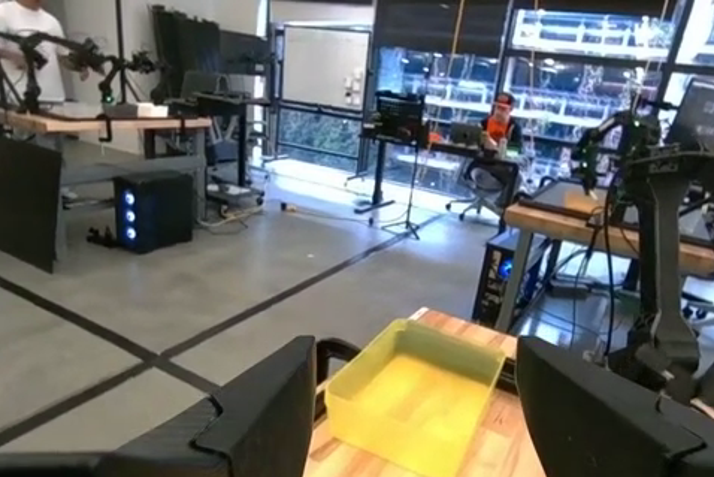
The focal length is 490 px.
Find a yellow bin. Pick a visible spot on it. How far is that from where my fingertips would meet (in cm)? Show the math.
Where the fingertips would meet: pixel (417, 358), depth ≈ 11.0 cm
Yellow bin: pixel (408, 395), depth ≈ 71.4 cm
Ahead = object depth - fingertip depth = 71.4 - 11.0 = 60.4 cm
Right of the fingertips ≈ 4.3 cm
Down from the fingertips ≈ 16.0 cm
Total distance = √(ahead² + right² + down²) = √(60.4² + 4.3² + 16.0²) = 62.6 cm
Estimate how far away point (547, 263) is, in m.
2.92
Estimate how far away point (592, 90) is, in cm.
426.0
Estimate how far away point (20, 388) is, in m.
1.83
